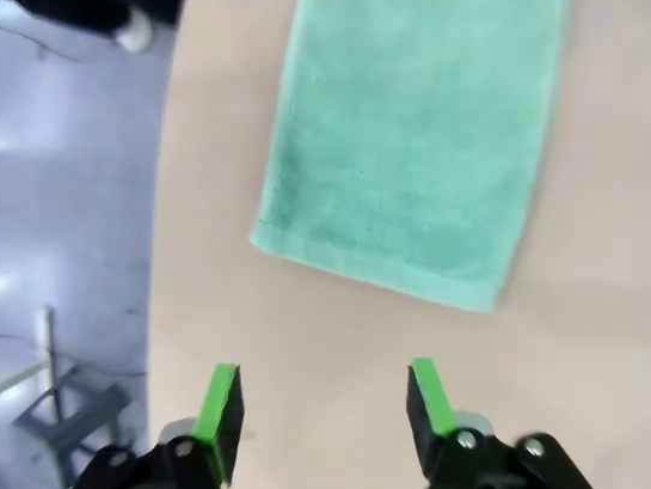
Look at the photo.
camera-to-pixel (476, 109) distance: 268 mm
pixel (169, 163) depth estimate: 330 mm
pixel (42, 230) depth estimate: 1493 mm
